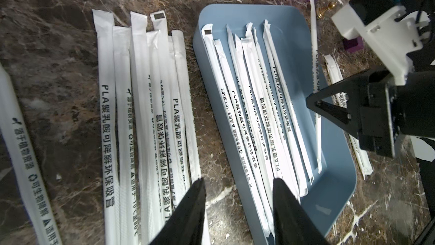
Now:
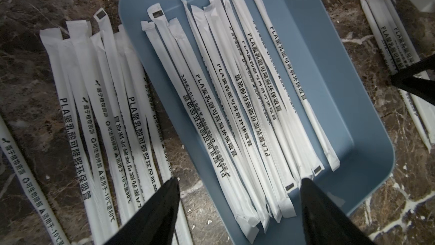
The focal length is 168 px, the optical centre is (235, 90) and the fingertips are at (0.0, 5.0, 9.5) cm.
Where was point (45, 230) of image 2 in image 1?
out of view
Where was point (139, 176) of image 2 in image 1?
[173, 181]
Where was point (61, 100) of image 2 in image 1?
[103, 86]
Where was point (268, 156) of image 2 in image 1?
[278, 171]
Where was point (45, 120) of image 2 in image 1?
[73, 105]
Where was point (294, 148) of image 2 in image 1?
[296, 165]
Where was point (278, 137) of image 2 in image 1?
[286, 154]
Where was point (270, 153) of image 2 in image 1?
[281, 168]
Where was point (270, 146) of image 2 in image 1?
[280, 162]
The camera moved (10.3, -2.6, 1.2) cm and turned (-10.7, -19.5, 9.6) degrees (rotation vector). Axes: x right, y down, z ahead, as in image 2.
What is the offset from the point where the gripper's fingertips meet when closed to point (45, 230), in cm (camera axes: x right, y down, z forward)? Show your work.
In image 1: out of view, so can't triangulate
Estimated depth ≈ 15.0 cm
Right of the camera ≈ -17.0 cm
Down from the camera ≈ 11.8 cm
From the fingertips = (right, down, depth) - fingertips = (-17.0, 11.8, 15.0) - (0.0, 5.0, 9.5) = (-17.0, 6.8, 5.5) cm
If I closed now, would that point be between the fingertips? no
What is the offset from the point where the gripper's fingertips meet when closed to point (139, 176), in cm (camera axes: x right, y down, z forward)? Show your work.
In image 1: (173, 181)
Lens distortion: small
With the camera's turn undone = (173, 181) rotated by (10.7, 19.5, -9.6) degrees = (246, 144)
Parallax in x = 246 - 139 = 107 px
Pixels from centre = 246 - 235 = 11 px
Depth = (focal length × move right - pixels from centre × move ahead) / parallax = (168 × 10.3 - 11 × 1.2) / 107 = (1730.4 - 13.2) / 107 = 1717.2 / 107 = 16.0 cm
Right of the camera ≈ -9.1 cm
Down from the camera ≈ 7.7 cm
From the fingertips = (right, down, depth) - fingertips = (-9.1, 7.7, 16.0) - (0.0, 5.0, 9.5) = (-9.1, 2.7, 6.5) cm
If I closed now, would that point be between the fingertips? no
